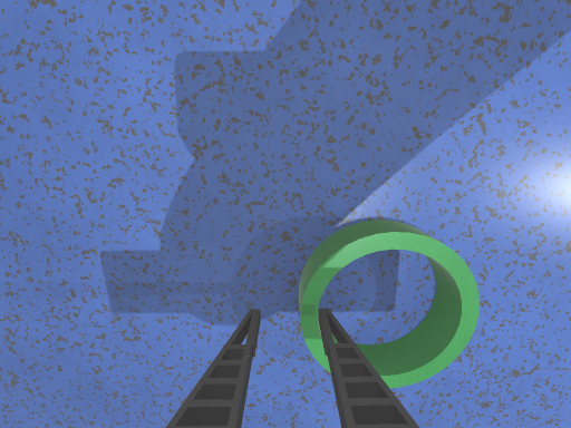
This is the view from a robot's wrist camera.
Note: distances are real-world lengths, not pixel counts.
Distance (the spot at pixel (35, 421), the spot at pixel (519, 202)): 35.6 cm.
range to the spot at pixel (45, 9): 12.5 cm.
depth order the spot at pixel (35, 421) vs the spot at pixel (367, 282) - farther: The spot at pixel (35, 421).
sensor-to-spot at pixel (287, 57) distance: 12.9 cm.
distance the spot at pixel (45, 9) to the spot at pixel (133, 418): 25.6 cm.
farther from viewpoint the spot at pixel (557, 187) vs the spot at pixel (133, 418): The spot at pixel (133, 418).
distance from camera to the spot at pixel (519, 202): 14.4 cm.
